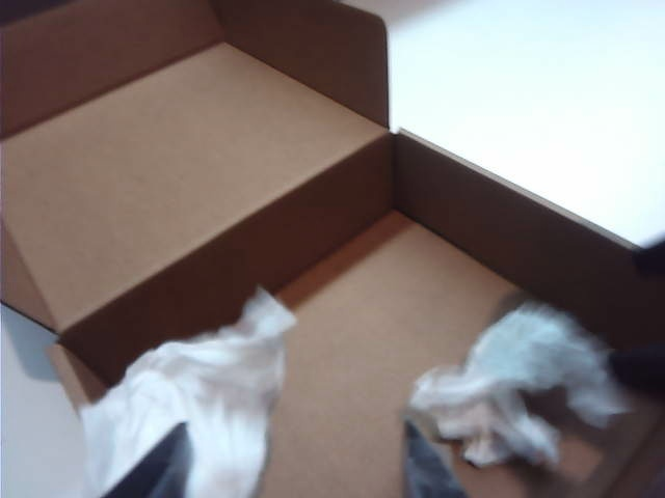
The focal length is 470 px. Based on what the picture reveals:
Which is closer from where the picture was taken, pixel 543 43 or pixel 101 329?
pixel 101 329

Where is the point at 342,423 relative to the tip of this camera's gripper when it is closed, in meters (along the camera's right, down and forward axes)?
(0.010, 0.043, 0.124)

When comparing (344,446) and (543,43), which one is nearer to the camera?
(344,446)

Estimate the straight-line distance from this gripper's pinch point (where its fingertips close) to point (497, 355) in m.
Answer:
0.137

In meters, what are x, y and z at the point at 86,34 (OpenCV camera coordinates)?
(-0.169, -0.143, 0.314)

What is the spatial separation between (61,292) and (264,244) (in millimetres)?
94

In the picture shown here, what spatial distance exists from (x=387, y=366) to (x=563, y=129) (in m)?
0.235

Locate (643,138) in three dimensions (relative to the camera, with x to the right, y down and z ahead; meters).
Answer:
(0.214, -0.079, 0.335)

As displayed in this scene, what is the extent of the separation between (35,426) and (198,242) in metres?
0.125

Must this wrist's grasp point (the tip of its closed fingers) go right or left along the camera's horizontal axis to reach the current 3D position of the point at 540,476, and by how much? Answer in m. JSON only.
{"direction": "right", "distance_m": 0.092}

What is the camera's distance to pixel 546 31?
0.452 metres

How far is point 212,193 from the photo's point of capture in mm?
247

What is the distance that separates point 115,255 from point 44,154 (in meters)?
0.117

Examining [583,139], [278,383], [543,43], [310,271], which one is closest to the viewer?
[278,383]

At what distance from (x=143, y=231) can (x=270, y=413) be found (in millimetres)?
108

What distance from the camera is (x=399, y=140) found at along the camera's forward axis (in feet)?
0.888

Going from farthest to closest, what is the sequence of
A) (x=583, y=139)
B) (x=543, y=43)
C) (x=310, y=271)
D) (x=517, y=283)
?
(x=543, y=43), (x=583, y=139), (x=310, y=271), (x=517, y=283)

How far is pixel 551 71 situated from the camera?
0.406 metres

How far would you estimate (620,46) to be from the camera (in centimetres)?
42.2

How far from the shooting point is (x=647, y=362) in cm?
12.8

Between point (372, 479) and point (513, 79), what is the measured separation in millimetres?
342

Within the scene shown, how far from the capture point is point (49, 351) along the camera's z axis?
19.3cm

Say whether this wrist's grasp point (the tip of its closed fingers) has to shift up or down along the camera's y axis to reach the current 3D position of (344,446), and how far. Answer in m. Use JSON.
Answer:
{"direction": "down", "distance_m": 0.050}

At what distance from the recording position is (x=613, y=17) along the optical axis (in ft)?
1.505

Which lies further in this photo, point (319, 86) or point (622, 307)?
point (319, 86)

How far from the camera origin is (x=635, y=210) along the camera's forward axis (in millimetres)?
292

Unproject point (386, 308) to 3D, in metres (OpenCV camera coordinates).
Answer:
(0.025, 0.032, 0.259)
